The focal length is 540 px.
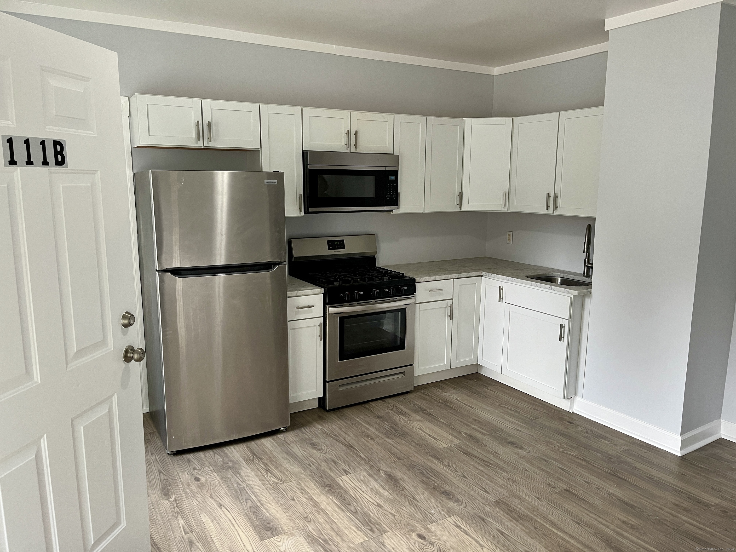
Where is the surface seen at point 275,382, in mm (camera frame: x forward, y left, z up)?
(3326, 572, -657)

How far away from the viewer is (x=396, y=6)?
10.1ft

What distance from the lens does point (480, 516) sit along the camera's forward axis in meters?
2.53

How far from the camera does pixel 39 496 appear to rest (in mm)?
1570

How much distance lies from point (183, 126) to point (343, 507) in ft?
7.71

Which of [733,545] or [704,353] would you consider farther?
[704,353]

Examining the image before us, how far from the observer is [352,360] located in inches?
146

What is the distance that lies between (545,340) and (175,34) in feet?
10.5

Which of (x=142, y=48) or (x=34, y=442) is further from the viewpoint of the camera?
(x=142, y=48)

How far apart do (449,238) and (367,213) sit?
2.97 feet

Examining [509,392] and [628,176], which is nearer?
[628,176]

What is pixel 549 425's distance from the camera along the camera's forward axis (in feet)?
11.5

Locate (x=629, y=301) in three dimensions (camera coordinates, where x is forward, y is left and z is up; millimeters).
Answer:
(3312, -1615, -154)

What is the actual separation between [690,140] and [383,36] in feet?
6.77

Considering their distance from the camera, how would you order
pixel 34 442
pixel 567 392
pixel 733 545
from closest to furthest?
pixel 34 442 → pixel 733 545 → pixel 567 392

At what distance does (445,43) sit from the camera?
155 inches

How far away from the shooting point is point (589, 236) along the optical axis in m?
3.83

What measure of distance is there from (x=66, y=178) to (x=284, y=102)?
8.14ft

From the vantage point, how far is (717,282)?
10.2ft

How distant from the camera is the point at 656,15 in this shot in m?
3.04

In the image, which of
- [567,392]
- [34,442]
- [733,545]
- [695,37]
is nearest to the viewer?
[34,442]

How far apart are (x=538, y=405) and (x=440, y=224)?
1757mm

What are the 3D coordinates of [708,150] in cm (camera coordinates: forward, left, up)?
(287, -182, 67)
